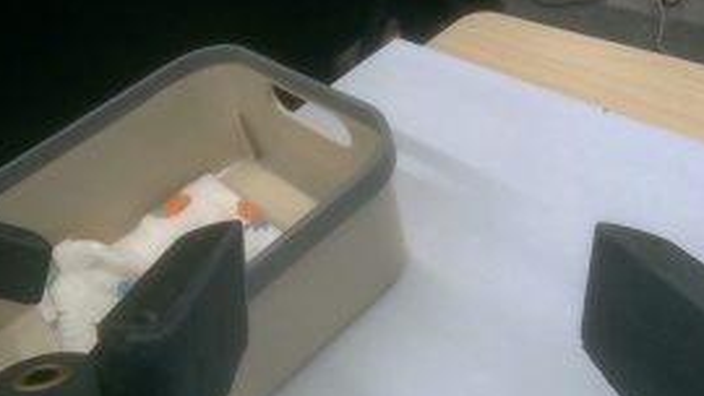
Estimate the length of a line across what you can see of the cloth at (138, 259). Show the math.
Physical size ≈ 13.4 cm
Edges: (42, 314), (242, 201)
Size in pixels = √((242 − 42)² + (314 − 201)²) = 230 px
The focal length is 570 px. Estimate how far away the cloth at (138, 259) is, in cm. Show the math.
Distance = focal length × physical size / size in pixels = 570 × 13.4 / 230 = 33.2 cm
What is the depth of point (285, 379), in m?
0.284
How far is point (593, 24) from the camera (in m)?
1.593
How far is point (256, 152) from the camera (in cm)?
40.8
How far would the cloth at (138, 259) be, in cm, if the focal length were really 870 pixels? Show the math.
Distance = focal length × physical size / size in pixels = 870 × 13.4 / 230 = 50.7 cm
